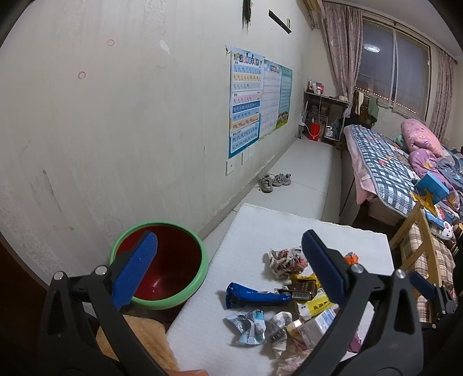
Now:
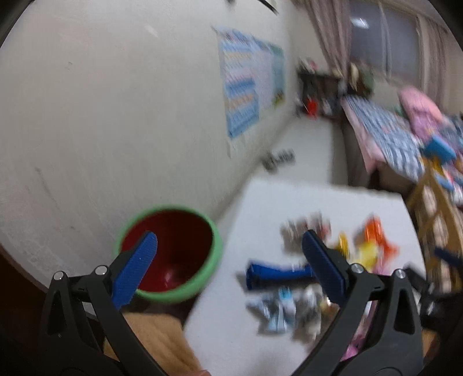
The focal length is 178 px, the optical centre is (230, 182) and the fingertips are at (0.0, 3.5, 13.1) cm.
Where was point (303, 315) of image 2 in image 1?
[272, 334]
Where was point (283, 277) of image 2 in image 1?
[259, 299]
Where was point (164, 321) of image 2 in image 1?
[151, 325]
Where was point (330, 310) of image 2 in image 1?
[296, 333]
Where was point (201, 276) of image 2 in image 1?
[187, 289]
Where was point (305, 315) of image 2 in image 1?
[273, 334]
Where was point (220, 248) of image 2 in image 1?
[206, 267]
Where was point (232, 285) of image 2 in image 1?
[213, 301]
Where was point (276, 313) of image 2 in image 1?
[248, 330]
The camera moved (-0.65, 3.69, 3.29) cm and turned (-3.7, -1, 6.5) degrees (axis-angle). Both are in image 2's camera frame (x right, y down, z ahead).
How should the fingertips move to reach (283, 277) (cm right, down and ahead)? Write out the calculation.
Match in image 1: (259, 299)
Lens distortion: large, but it has little effect on this depth
Corrected for the turn = (259, 299) rotated by (3.7, 1, -6.5) degrees = (273, 280)
Disparity in x = 273 - 283 = -10 px
Pixels from centre = 273 - 230 = 43 px
Depth = (focal length × move right - pixels from centre × move ahead) / disparity = (178 × (-0.65) - 43 × 3.29) / (-10) = (-115.7 - 141.47) / (-10) = -257.17 / (-10) = 25.7 cm
Right of the camera ≈ 8.8 cm
Down from the camera ≈ 15.9 cm
From the fingertips = (right, down, depth) - fingertips = (8.8, 15.9, 25.7) - (0.0, 3.5, 13.1) = (8.8, 12.4, 12.6) cm
Would closing now pinch that exact spot? no
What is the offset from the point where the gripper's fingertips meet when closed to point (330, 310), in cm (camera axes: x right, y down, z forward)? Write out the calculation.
Match in image 1: (296, 333)
Lens distortion: too large to triangulate
Depth by eye ≈ 19.0 cm
Right of the camera ≈ 15.8 cm
Down from the camera ≈ 20.2 cm
From the fingertips = (right, down, depth) - fingertips = (15.8, 20.2, 19.0) - (0.0, 3.5, 13.1) = (15.8, 16.7, 5.9) cm
Would closing now pinch that exact spot? no
